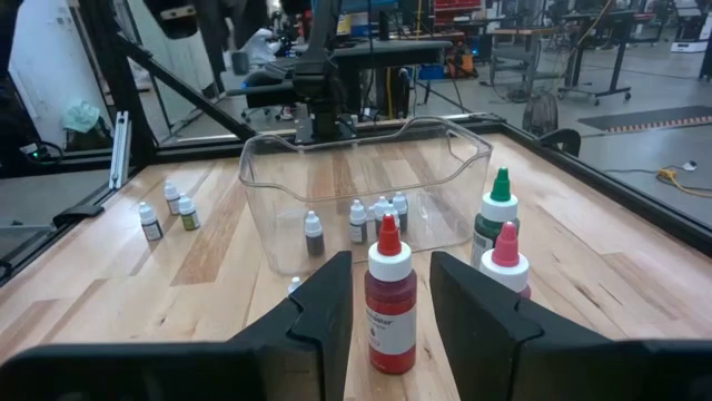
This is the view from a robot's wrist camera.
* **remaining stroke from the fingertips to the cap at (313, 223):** 20 cm
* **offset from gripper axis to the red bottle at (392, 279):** right: 1 cm and down: 7 cm
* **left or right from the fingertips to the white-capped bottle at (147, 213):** left
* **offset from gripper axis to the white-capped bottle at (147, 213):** left: 27 cm and down: 11 cm
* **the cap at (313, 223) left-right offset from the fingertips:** left: 5 cm
